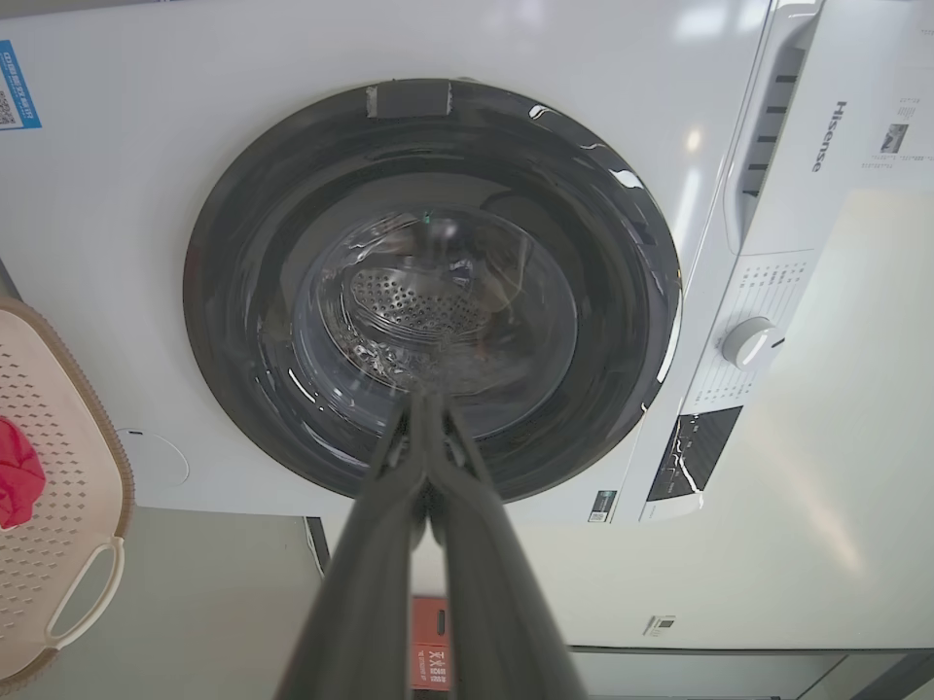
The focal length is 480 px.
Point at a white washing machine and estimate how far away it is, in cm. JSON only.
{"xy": [340, 202], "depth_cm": 45.3}
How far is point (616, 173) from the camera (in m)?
0.413
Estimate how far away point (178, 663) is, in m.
0.897
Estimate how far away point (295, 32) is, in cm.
38.7
